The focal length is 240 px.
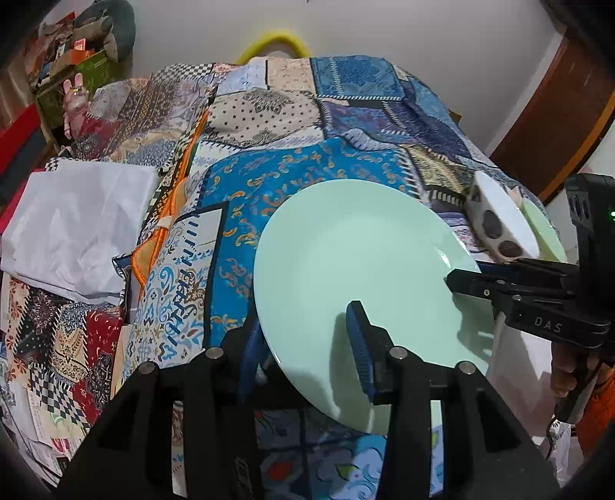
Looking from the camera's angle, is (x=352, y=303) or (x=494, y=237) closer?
(x=352, y=303)

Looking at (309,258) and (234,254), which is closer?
(309,258)

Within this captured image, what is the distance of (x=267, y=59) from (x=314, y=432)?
0.83 m

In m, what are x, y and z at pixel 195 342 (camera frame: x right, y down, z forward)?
(-0.077, 0.064, 0.138)

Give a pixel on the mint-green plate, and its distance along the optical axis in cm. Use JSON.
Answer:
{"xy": [357, 269], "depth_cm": 14.3}

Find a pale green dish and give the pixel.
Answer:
(546,231)

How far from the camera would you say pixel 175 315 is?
6.19 inches

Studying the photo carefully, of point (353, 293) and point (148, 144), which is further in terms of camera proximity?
point (148, 144)

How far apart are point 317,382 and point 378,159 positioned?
0.26m

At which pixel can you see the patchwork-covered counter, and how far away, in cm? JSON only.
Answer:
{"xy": [307, 169], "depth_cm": 22.8}

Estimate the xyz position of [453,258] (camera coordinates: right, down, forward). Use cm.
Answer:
(12.2, 0.8, 17.2)

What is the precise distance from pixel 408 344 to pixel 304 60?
767mm

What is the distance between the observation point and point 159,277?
0.19 metres

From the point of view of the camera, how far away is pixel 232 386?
6.3 cm

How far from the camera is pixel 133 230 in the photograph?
1.006 feet

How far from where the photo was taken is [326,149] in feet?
0.83

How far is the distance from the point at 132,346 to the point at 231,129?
1.240ft

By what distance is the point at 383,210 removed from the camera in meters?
0.17

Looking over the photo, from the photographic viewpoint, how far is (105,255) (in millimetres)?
283

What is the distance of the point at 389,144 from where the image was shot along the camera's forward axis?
30.5 cm
